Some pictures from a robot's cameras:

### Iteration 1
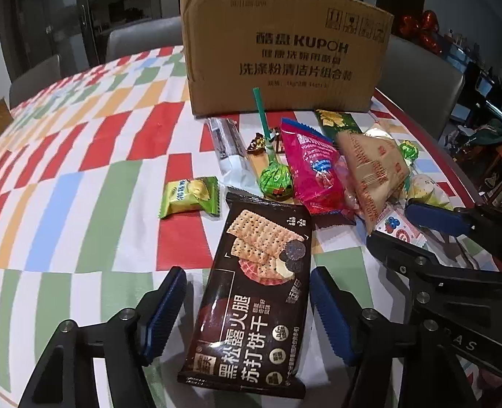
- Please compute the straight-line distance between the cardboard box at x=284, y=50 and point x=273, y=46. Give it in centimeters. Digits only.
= 1.2
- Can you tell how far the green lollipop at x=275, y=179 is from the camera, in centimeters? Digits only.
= 15.1
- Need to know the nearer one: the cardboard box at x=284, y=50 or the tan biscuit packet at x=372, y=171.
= tan biscuit packet
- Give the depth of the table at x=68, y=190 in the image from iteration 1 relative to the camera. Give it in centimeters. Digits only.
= 16.5

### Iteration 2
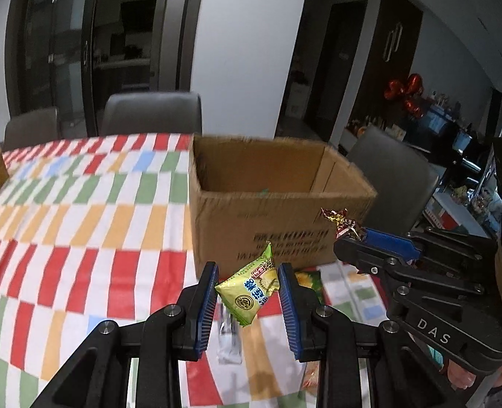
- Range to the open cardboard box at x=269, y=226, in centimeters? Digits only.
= 24.8
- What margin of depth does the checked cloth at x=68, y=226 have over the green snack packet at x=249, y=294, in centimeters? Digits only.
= 20.8
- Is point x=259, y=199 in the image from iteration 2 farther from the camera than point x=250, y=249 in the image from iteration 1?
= Yes.
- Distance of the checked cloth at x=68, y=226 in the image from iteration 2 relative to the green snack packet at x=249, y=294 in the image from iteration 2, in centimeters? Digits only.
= 39.4

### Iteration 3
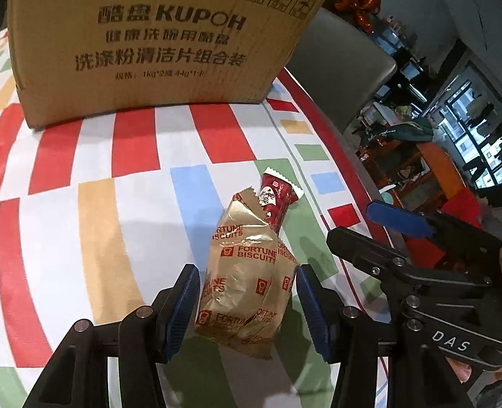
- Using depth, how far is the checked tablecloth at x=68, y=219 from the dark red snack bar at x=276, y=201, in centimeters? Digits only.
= 13.7
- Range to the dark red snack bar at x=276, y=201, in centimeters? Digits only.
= 15.0
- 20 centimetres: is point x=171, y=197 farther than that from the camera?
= No.
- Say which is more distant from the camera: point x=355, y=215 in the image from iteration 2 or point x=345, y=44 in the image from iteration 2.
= point x=345, y=44 in the image from iteration 2
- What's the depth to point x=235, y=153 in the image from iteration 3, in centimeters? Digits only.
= 18.2
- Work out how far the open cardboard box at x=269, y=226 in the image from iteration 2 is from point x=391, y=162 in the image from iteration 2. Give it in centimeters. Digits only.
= 66.2
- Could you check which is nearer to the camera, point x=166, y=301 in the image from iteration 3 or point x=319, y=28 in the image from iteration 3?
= point x=166, y=301 in the image from iteration 3
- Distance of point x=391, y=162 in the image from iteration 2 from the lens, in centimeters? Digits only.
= 67.5
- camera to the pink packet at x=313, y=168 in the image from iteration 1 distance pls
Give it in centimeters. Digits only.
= 13.2
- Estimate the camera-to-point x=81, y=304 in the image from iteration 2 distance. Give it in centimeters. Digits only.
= 22.0
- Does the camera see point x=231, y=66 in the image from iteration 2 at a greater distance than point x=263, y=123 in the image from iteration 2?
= No.
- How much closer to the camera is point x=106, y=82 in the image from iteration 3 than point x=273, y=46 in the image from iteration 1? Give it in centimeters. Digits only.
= 5.8
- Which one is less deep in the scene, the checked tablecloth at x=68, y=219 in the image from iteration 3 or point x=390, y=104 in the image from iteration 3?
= checked tablecloth at x=68, y=219 in the image from iteration 3
